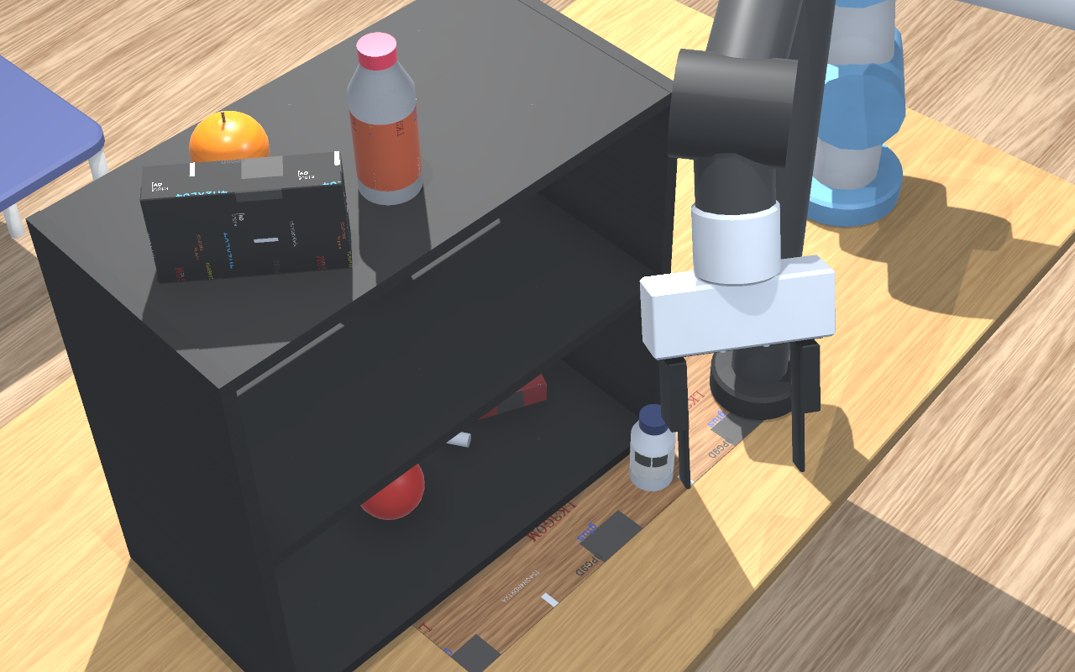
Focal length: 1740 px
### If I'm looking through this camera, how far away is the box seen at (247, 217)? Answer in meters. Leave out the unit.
1.30

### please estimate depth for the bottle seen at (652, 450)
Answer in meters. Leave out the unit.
1.72

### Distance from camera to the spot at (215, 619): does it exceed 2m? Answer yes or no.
no

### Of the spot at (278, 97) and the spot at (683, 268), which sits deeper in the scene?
spot at (683, 268)

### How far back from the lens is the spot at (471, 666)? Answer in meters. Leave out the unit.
1.63

